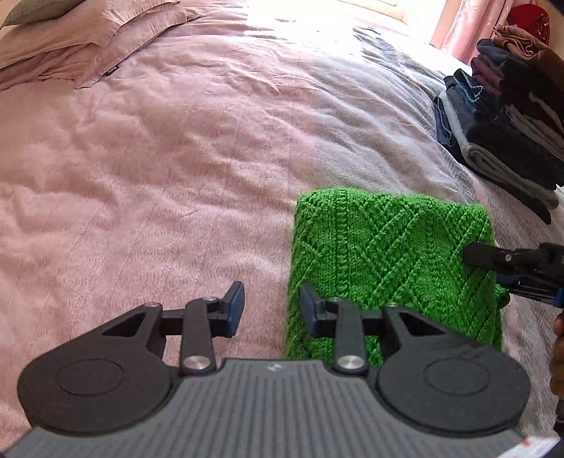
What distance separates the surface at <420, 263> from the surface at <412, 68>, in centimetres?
70.8 centimetres.

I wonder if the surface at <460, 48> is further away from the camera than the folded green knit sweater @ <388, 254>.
Yes.

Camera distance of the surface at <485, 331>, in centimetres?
15.0 centimetres.

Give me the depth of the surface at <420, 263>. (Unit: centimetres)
16.9 centimetres.

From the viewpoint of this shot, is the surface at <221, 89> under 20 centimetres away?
No.

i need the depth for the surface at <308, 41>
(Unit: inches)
22.7 inches.

